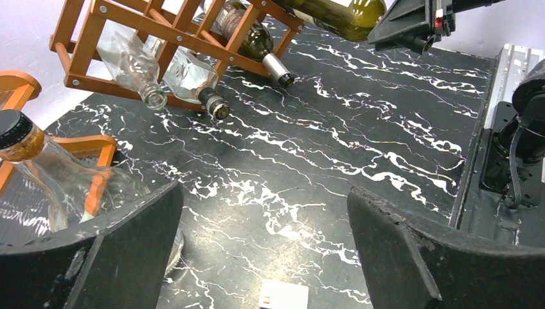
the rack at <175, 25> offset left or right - left 13.2 cm
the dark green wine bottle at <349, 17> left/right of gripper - right
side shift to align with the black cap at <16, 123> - left 15.8 cm
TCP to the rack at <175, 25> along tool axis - 32.2 cm
